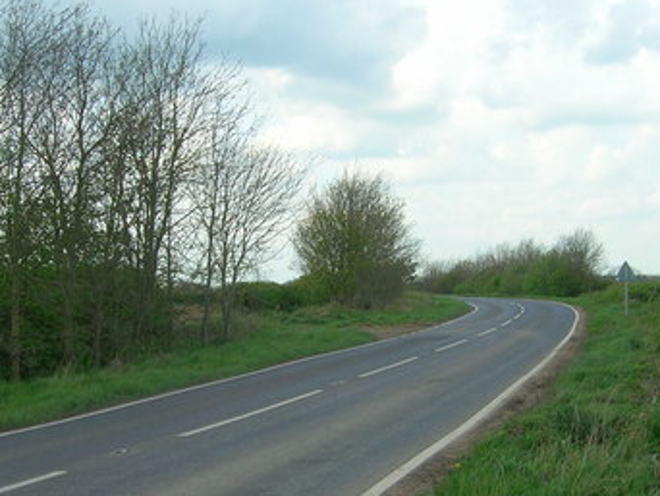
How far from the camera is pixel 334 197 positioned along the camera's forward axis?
5175 centimetres

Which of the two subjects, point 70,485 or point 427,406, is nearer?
point 70,485

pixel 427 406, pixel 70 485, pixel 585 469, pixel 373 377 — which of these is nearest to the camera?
pixel 585 469

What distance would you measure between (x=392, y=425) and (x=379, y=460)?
256 cm

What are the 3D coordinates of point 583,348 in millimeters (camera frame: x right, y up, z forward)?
(7071, -2793, 24737)

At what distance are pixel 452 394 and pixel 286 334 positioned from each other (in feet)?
54.6

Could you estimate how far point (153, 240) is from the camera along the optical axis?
25.0 metres

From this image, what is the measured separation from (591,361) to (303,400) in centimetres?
707

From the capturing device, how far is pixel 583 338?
2900 centimetres

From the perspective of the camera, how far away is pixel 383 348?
91.2 feet

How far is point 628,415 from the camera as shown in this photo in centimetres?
1006

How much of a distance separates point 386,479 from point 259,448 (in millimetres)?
2461

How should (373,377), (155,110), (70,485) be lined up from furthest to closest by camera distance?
1. (155,110)
2. (373,377)
3. (70,485)

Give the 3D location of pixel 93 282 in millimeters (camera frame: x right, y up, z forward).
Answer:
(-5996, -907, 23262)

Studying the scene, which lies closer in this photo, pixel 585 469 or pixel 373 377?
pixel 585 469

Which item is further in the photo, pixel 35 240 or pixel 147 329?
pixel 147 329

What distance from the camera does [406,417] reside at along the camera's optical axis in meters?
13.2

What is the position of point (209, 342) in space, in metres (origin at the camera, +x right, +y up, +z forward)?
(-3.86, -3.05, 29.02)

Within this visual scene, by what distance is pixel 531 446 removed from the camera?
9.26m

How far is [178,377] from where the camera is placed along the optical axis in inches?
768

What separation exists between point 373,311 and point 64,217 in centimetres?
2838

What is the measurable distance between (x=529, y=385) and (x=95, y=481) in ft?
31.8

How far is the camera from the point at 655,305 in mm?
37006
